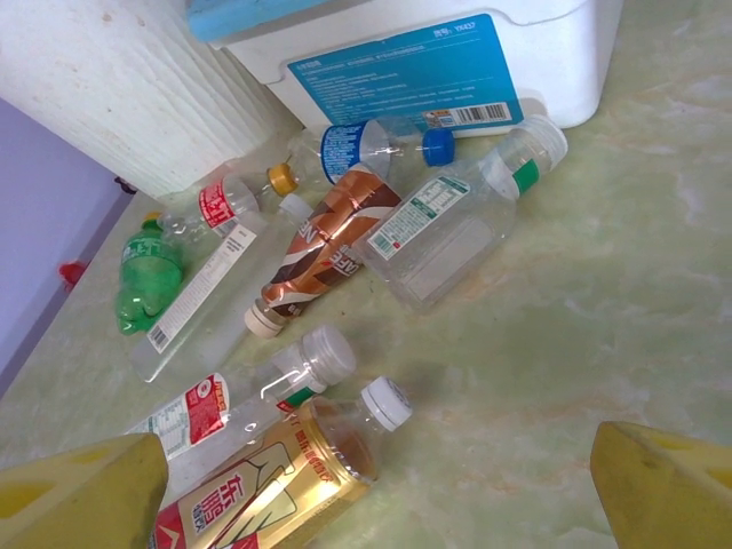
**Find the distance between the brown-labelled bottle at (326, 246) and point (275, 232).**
0.070 m

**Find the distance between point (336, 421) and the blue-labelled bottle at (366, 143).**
0.233 m

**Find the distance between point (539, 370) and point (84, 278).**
0.628 m

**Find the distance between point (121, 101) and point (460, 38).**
0.301 m

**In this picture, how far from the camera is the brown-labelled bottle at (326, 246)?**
0.343 m

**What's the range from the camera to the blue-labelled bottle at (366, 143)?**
0.381 m

